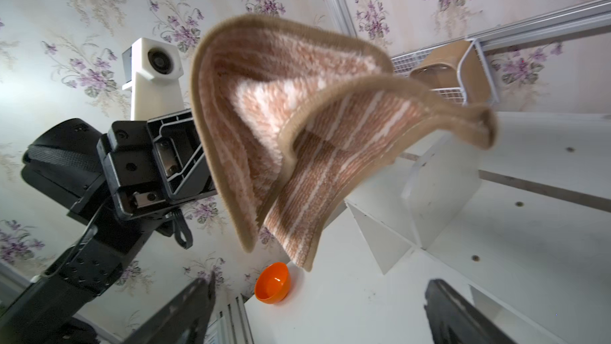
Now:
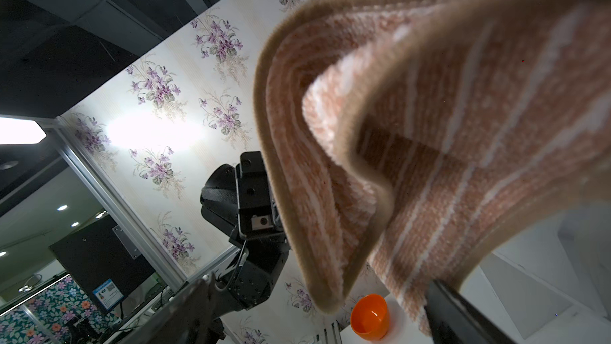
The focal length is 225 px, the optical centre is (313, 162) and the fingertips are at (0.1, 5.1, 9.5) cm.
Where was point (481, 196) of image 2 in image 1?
[340, 167]
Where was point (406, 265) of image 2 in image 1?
[293, 215]
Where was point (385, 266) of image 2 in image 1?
[277, 220]
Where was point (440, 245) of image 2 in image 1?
[315, 199]
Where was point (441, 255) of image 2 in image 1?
[315, 206]
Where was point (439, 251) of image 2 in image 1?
[314, 203]
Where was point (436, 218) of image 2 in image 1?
[315, 181]
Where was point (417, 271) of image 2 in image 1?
[300, 218]
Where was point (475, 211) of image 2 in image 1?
[335, 176]
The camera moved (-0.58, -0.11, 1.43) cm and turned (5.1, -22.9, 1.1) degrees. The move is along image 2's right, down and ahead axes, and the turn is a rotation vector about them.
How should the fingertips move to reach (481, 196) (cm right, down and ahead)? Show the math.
In image 1: (340, 167)
Lens distortion: small
Corrected for the turn = (340, 167) rotated by (-5.1, 22.9, -1.1) degrees = (442, 188)
Parallax in x = 442 − 481 = -39 px
Pixels from centre = 442 − 313 = 129 px
Depth = (focal length × move right − pixels from centre × move ahead) / parallax = (225 × (-0.58) − 129 × 1.43) / (-39) = (-130.5 − 184.47) / (-39) = -314.97 / (-39) = 8.1 cm
Right of the camera = (x − centre x) × depth / focal length = (481 − 313) × 8.1 / 225 = 6.0 cm
Down from the camera = (y − centre y) × depth / focal length = (196 − 162) × 8.1 / 225 = 1.2 cm
Offset = (right, down, depth) − fingertips = (6.0, 1.2, 8.1) − (0.1, 5.1, 9.5) = (5.9, -3.9, -1.4) cm
Between the fingers? no
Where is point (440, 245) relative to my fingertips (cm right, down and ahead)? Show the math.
In image 1: (315, 199)
Lens distortion: small
Corrected for the turn = (315, 199) rotated by (-5.1, 22.9, -1.1) degrees = (413, 224)
Parallax in x = 413 − 440 = -27 px
Pixels from centre = 413 − 313 = 100 px
Depth = (focal length × move right − pixels from centre × move ahead) / parallax = (225 × (-0.58) − 100 × 1.43) / (-27) = (-130.5 − 143) / (-27) = -273.5 / (-27) = 10.1 cm
Right of the camera ≈ 5.7 cm
Down from the camera ≈ 3.5 cm
Offset = (right, down, depth) − fingertips = (5.7, 3.5, 10.1) − (0.1, 5.1, 9.5) = (5.6, -1.6, 0.6) cm
Between the fingers? no
